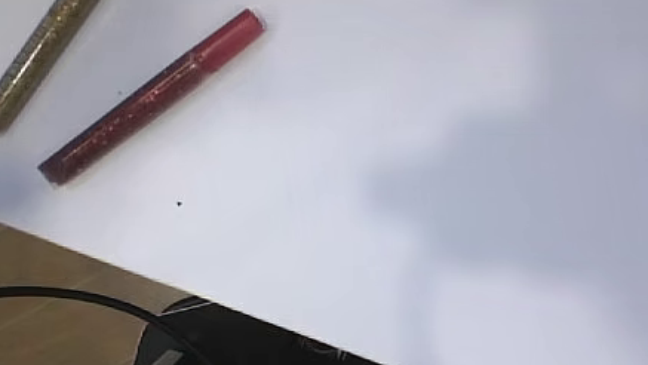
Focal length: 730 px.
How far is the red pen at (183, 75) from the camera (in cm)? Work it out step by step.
Physical size ≈ 13.0 cm
Edge pixels: (49, 179), (258, 18)
Apparent size = √((258 - 49)² + (179 - 18)²) = 264 px
Depth = focal length · physical size / apparent size = 730 · 13.0 / 264 = 35.9 cm
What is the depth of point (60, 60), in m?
0.366
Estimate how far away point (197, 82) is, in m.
0.347
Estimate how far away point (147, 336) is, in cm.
105.5
